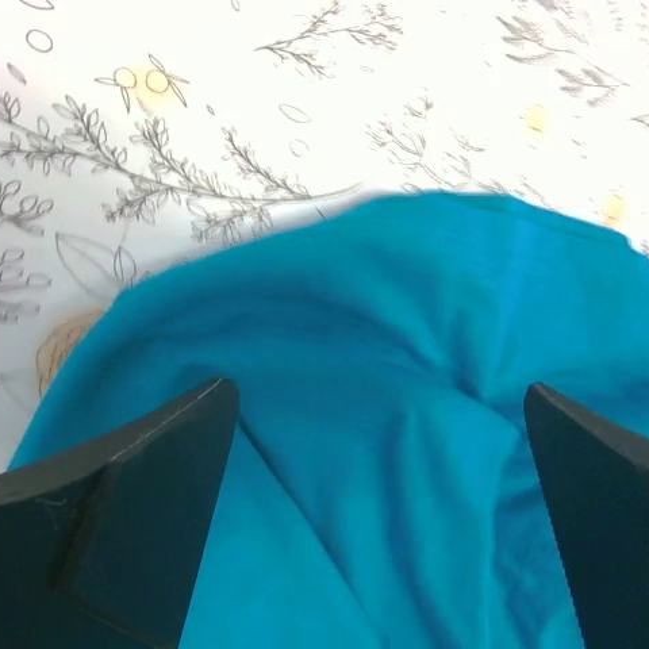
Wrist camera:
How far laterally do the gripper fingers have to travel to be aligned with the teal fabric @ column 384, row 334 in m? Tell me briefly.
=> 0.002 metres right, roughly.
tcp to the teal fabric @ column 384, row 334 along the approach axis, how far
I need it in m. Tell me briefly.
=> About 0.042 metres, forward only.
